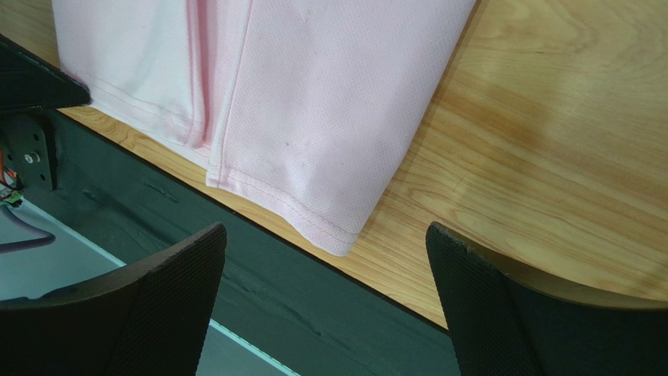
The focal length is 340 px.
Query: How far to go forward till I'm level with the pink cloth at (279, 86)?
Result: Approx. 7.9 centimeters.
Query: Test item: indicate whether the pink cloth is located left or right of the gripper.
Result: Left.
